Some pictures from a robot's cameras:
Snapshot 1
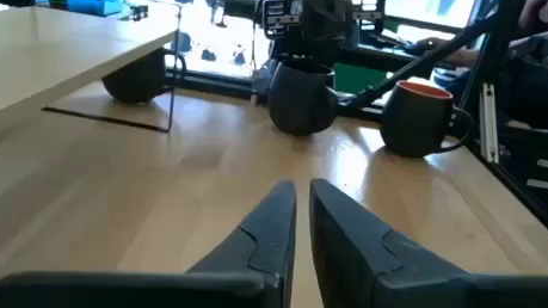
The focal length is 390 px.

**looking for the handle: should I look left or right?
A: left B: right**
B

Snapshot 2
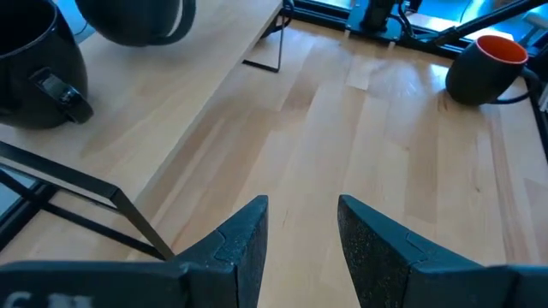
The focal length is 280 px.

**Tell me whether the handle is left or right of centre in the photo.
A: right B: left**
B

